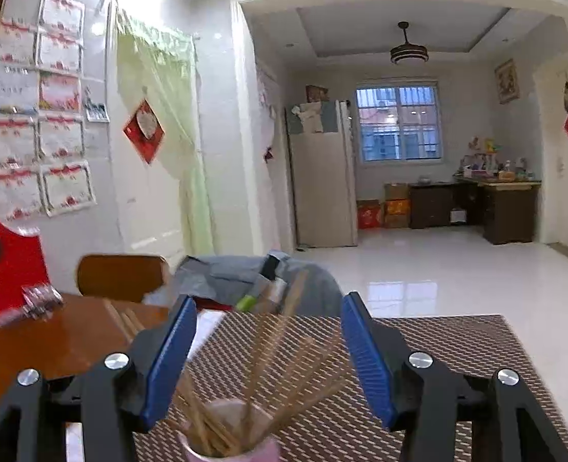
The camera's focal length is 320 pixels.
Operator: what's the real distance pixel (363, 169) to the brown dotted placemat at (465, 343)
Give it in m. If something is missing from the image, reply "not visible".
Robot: Around 4.35m.
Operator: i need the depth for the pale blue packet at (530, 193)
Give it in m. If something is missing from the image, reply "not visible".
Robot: not visible
